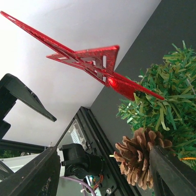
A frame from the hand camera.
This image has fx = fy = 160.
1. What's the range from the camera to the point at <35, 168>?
About 6.6 cm.
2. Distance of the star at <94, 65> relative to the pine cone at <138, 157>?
About 6.7 cm.
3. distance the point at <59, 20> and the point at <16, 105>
About 36.7 cm.
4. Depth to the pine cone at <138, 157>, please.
About 10.6 cm.
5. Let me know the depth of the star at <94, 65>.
About 9.2 cm.
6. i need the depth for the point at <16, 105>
About 64.4 cm.
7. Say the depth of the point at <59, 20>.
About 55.0 cm.
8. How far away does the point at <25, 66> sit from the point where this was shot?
About 58.8 cm.
